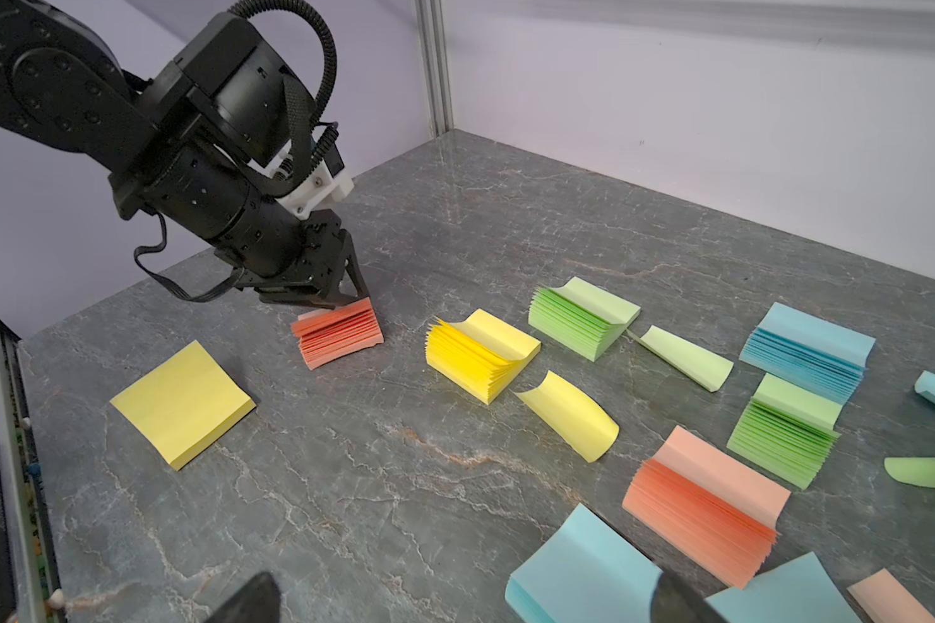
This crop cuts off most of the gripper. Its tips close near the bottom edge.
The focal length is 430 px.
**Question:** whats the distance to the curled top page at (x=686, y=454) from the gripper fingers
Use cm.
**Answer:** 26.7 cm

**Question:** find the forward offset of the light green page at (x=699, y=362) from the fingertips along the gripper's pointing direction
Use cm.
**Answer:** 26.4 cm

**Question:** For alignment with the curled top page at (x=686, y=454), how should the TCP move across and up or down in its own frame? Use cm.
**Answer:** right by 16.1 cm, down by 10.6 cm

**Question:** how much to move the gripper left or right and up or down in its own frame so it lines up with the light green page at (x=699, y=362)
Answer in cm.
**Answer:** right by 20.2 cm, down by 7.8 cm

